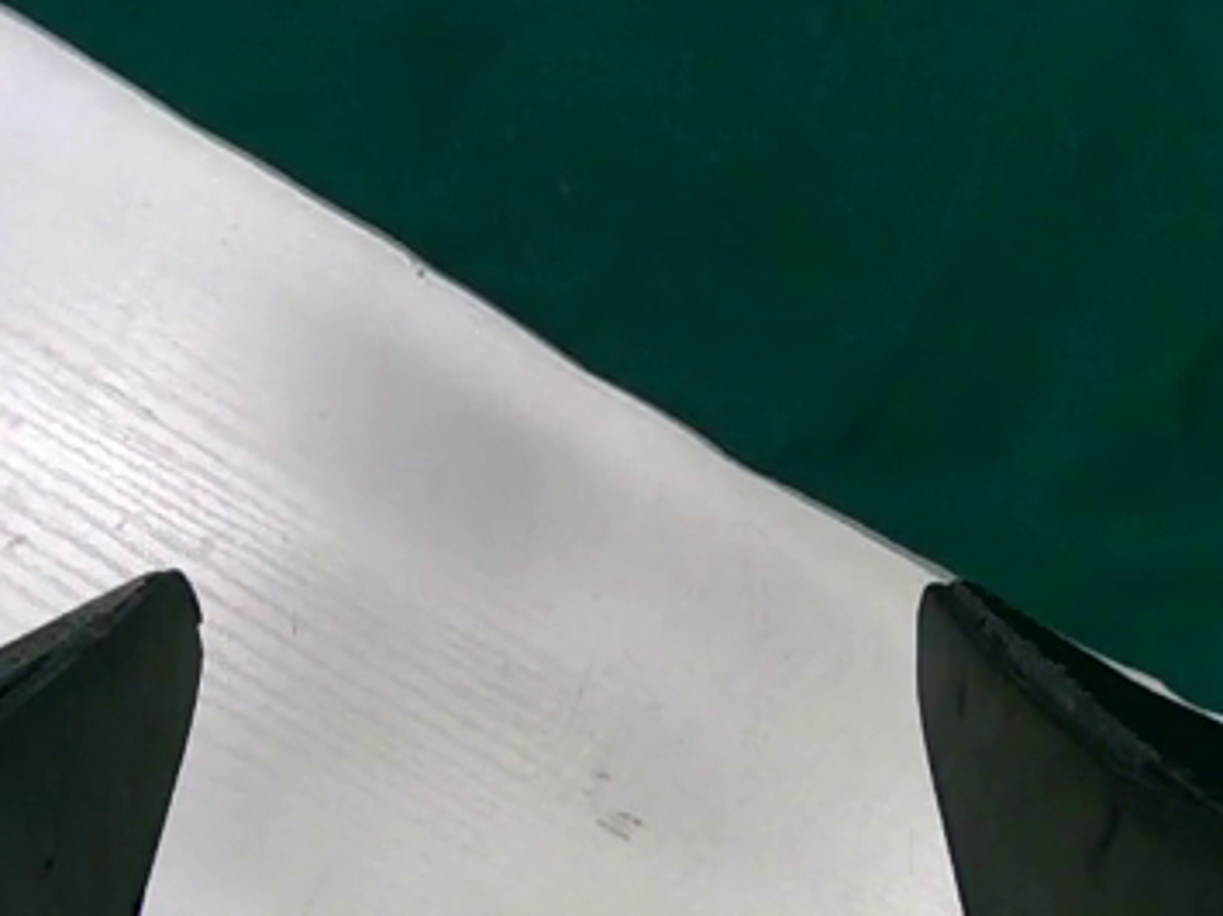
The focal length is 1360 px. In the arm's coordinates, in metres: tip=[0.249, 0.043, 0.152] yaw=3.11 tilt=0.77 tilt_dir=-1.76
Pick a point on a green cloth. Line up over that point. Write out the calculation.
Green cloth: pixel (1090, 74)
Going straight down, the gripper lands at: (491, 449)
Error right in the image ≈ 0.121 m
Error up in the image ≈ 0.078 m
Image right, in the arm's axes = (cos(yaw), sin(yaw)) = (cos(3.11), sin(3.11)) = (-1.000, 0.032)
Image up, in the arm's axes = (-sin(yaw), cos(yaw)) = (-0.032, -1.000)
Move = error right × image right + error up × image up = 0.121 × (-1.000, 0.032) + 0.078 × (-0.032, -1.000) = (-0.123, -0.074) m
Goal = tip + move = (0.249, 0.043) + (-0.123, -0.074) = (0.126, -0.031) m
Length of the move = √((-0.123)² + (-0.074)²) = 0.144 m
Lined up to begin with (within 0.02 m)? 0.144 ≥ 0.02, so no
